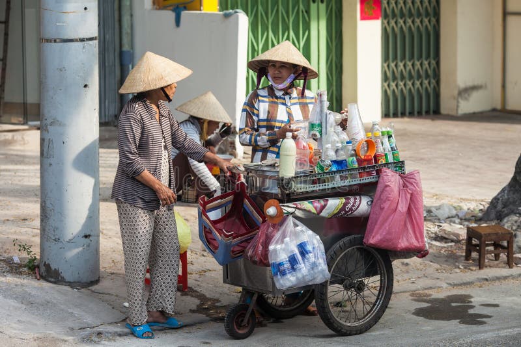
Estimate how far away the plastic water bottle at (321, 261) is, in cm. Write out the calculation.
Edges: (316, 233), (322, 282)
Actual size ≈ 29.1 cm
Size in the image = √((322 − 316)² + (282 − 233)²) = 49 px
Focal length ≈ 1400 px
Depth = focal length × actual size / size in the image = 1400 × 29.1 / 49 = 831.4 cm
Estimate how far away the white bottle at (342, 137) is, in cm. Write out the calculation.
Edges: (336, 125), (345, 148)
Actual size ≈ 15.4 cm
Size in the image = √((345 − 336)² + (148 − 125)²) = 25 px
Depth = focal length × actual size / size in the image = 1400 × 15.4 / 25 = 862.4 cm
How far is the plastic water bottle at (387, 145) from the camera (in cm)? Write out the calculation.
Edges: (383, 129), (390, 162)
Actual size ≈ 21.7 cm
Size in the image = √((390 − 383)² + (162 − 129)²) = 34 px
Depth = focal length × actual size / size in the image = 1400 × 21.7 / 34 = 893.5 cm
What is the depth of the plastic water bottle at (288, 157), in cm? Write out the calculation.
Edges: (288, 132), (286, 177)
Actual size ≈ 26.5 cm
Size in the image = √((288 − 286)² + (177 − 132)²) = 45 px
Depth = focal length × actual size / size in the image = 1400 × 26.5 / 45 = 824.4 cm
